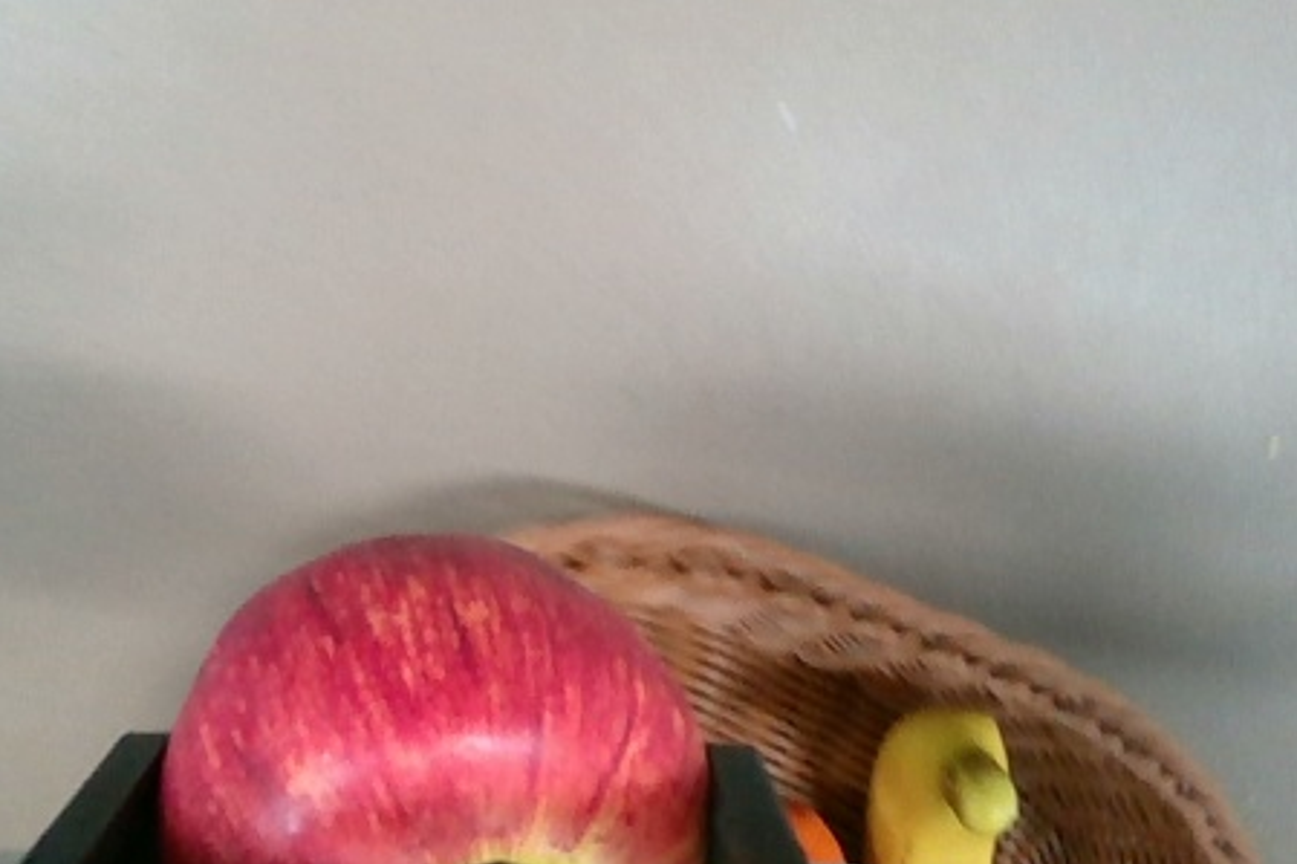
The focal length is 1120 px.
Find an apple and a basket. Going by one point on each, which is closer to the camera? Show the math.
Apple: pixel (431, 787), depth ≈ 11.7 cm
Basket: pixel (798, 657), depth ≈ 36.4 cm
Depths: 11.7 < 36.4
Answer: apple
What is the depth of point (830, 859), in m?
0.33
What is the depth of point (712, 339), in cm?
36.1
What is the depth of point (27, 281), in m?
0.35
